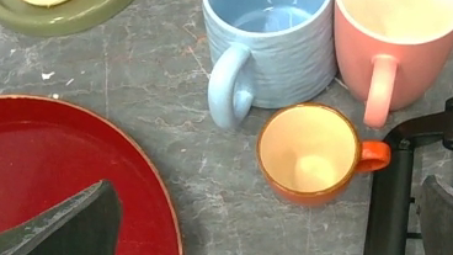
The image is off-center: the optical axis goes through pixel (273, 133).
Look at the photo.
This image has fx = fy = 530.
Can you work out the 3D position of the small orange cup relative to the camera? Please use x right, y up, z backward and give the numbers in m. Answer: (0.025, -0.012, -0.336)
